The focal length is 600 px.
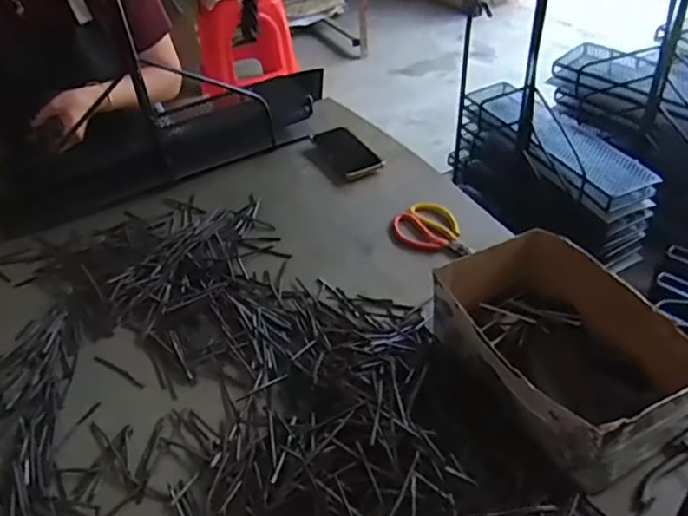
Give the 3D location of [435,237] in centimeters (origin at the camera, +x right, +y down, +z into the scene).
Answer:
(14.6, -3.3, 96.9)

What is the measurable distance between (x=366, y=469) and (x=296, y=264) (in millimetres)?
394

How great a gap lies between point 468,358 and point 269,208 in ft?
1.552

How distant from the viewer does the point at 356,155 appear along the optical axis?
1138mm

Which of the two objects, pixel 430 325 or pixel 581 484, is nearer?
pixel 581 484

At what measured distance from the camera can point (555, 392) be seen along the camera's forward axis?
70.0 cm

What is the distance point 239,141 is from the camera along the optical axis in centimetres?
118.9

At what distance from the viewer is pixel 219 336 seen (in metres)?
0.833

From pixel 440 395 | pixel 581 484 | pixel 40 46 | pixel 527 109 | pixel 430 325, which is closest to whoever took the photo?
pixel 581 484

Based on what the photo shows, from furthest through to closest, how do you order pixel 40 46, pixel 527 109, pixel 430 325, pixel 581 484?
pixel 527 109
pixel 40 46
pixel 430 325
pixel 581 484

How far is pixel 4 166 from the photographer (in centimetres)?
107.8

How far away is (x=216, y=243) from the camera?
0.986 metres

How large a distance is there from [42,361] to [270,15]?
6.734ft

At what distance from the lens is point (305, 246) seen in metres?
0.967

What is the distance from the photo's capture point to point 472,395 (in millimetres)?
704

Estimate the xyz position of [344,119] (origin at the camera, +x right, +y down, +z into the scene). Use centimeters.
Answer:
(-0.1, -30.2, 131.0)

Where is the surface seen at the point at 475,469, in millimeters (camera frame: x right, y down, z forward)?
(135, 219, 617)

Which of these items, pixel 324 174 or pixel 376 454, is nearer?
pixel 376 454

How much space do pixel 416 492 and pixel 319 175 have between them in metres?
0.645

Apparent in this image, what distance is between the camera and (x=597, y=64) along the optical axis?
1.869 metres

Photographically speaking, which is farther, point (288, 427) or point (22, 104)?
point (22, 104)

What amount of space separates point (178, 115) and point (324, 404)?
959 mm

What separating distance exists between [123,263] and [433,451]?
0.583 meters
